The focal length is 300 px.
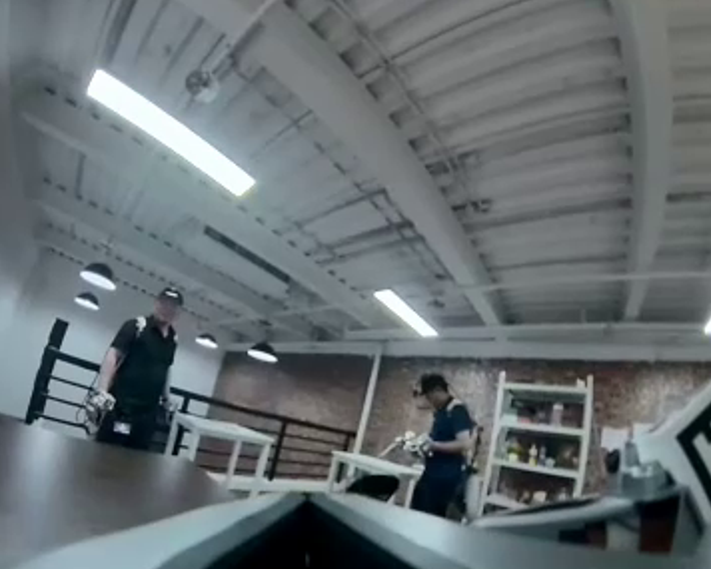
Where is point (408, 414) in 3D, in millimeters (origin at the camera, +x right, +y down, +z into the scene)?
(806, 1826, 4054)

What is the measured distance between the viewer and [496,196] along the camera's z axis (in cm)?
231.9

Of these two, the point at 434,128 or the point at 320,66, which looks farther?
the point at 434,128

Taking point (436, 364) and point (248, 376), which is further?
point (248, 376)

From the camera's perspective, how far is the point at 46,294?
3.558 m

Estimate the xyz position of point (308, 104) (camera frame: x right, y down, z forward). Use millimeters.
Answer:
(-222, -981, 1548)

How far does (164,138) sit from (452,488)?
3.106m

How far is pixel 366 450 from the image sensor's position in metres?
4.056

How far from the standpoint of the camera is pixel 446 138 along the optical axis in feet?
6.532

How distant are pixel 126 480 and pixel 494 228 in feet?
9.633

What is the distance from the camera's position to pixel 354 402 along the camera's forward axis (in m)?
4.444

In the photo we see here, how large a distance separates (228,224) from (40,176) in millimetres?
2766

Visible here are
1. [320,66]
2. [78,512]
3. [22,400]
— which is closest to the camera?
[78,512]

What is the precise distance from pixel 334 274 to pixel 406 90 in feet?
8.356

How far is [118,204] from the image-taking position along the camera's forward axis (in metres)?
3.093

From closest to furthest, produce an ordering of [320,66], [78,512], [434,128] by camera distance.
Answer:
[78,512] < [320,66] < [434,128]

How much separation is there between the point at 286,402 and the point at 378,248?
318.9 cm

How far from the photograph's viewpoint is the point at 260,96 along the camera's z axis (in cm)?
186.0

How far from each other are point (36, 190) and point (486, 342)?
20.525ft

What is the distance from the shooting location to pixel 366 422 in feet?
13.931

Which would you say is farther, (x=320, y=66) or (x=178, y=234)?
(x=178, y=234)

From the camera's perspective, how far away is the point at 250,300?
4.667m

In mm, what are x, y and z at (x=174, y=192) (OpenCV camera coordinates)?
(-1632, -921, 2487)
